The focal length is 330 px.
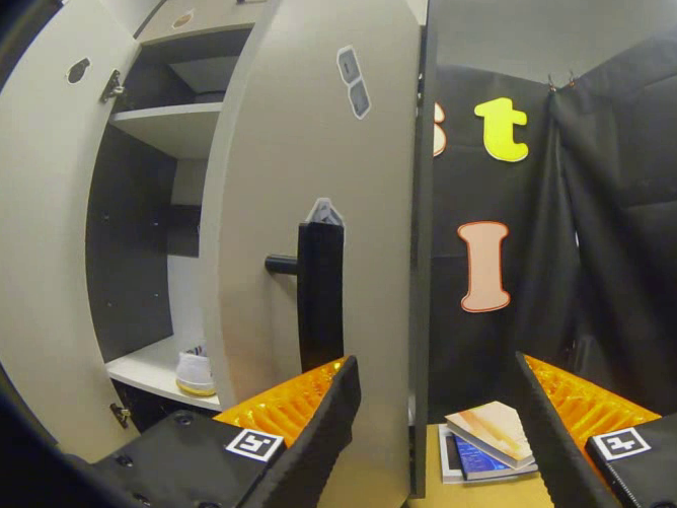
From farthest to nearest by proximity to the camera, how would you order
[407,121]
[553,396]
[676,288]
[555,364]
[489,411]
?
[555,364]
[489,411]
[676,288]
[407,121]
[553,396]

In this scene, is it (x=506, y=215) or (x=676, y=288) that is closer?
(x=676, y=288)

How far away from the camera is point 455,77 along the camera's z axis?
0.92 metres

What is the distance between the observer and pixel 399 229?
1.089 ft

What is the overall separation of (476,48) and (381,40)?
102.1 cm

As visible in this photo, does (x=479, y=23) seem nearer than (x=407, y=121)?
No

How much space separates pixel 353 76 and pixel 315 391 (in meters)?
0.26

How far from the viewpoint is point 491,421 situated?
631 mm

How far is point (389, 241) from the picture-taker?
1.023 ft

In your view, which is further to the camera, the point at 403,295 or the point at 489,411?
the point at 489,411

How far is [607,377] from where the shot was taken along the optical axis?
0.68m

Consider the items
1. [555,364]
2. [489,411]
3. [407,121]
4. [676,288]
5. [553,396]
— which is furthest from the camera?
[555,364]

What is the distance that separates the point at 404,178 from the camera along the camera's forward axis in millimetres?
335

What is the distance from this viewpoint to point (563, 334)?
86.7cm

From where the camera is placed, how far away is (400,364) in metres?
0.34

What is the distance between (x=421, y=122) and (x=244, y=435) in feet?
1.23

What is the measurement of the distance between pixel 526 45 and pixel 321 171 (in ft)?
4.42

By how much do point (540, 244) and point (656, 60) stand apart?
79.3cm

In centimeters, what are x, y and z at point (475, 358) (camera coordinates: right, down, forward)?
(41.3, 39.1, 91.6)

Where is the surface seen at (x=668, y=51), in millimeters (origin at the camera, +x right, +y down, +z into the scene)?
(812, -617, 332)

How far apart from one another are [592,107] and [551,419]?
1.12 m

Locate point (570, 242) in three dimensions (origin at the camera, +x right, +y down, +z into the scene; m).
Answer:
(0.747, -0.028, 0.855)

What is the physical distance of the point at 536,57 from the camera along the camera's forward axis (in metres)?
0.91
